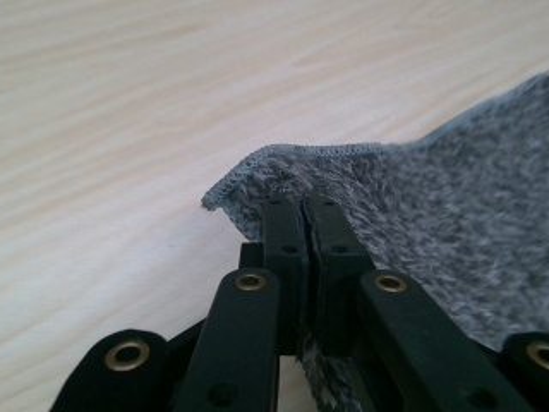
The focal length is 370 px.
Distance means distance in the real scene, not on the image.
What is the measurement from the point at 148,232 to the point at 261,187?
5.5 cm

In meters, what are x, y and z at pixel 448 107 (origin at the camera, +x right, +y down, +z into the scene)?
(0.096, -0.054, 0.206)

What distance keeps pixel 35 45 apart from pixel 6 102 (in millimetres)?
44

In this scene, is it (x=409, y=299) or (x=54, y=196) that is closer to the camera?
(x=409, y=299)

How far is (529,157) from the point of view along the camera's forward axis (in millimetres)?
194

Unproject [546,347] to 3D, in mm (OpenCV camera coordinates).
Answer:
(44, 23, 60)

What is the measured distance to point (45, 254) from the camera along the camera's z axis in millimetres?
159

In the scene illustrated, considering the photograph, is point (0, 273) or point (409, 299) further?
point (0, 273)

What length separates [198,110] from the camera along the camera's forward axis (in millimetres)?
198

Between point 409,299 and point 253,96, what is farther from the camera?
point 253,96

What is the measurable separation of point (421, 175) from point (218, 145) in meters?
0.103

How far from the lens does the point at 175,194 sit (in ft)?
0.573

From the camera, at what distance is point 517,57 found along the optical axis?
0.743 feet

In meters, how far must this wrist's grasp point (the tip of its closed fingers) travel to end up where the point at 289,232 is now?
0.021

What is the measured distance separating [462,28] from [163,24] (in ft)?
0.614

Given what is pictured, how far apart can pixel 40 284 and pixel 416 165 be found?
0.181 metres

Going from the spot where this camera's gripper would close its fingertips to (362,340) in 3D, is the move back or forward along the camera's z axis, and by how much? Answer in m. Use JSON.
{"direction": "back", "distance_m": 0.035}

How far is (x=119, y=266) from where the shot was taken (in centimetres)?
15.8

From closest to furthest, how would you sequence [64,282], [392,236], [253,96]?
[64,282]
[392,236]
[253,96]

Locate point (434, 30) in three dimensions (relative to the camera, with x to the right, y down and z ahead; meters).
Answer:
(0.101, -0.111, 0.235)

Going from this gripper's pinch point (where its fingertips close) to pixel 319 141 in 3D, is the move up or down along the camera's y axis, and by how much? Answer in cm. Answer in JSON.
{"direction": "up", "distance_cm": 4.1}

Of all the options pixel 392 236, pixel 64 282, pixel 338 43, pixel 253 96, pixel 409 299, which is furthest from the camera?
pixel 338 43

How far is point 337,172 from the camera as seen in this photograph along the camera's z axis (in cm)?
18.0

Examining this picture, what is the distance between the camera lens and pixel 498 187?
18.6 centimetres

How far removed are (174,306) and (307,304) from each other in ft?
0.266

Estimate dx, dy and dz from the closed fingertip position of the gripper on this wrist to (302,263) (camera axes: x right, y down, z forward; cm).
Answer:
(-0.1, 0.5, -2.9)

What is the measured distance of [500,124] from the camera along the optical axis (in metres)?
0.201
